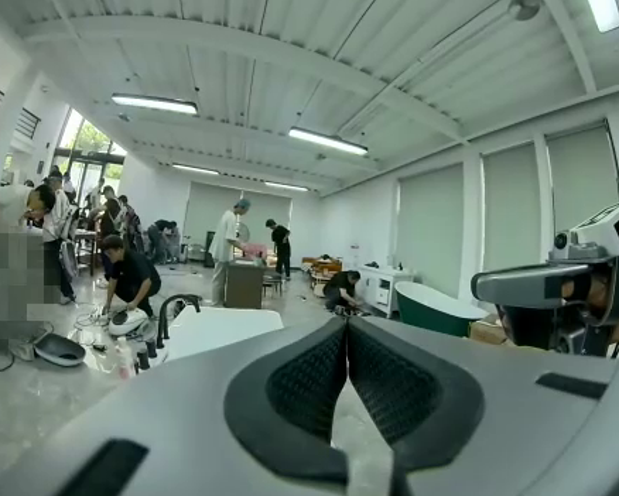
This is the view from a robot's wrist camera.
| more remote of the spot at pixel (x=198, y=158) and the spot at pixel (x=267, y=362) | The spot at pixel (x=198, y=158) |
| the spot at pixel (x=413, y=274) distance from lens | 304 centimeters |
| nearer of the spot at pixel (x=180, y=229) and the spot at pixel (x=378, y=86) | The spot at pixel (x=378, y=86) |
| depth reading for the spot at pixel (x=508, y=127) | 162 centimeters |
